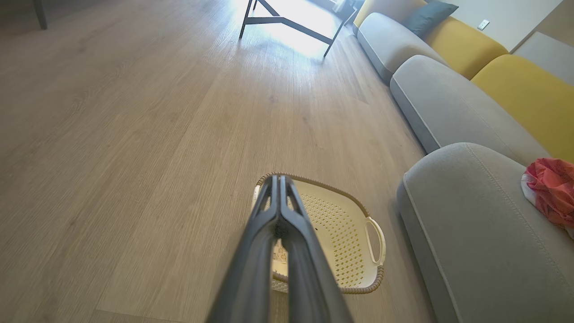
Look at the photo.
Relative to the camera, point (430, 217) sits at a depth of 25.0 inches.
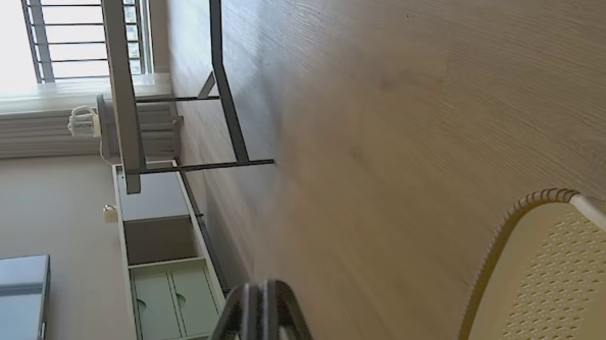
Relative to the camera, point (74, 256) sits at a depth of 100.2 inches.
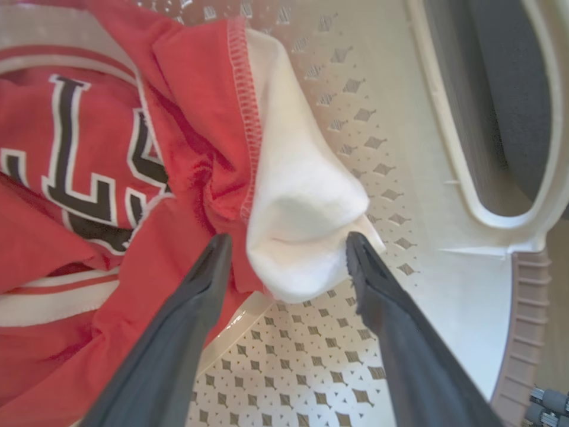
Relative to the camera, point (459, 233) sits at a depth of 4.6 inches.
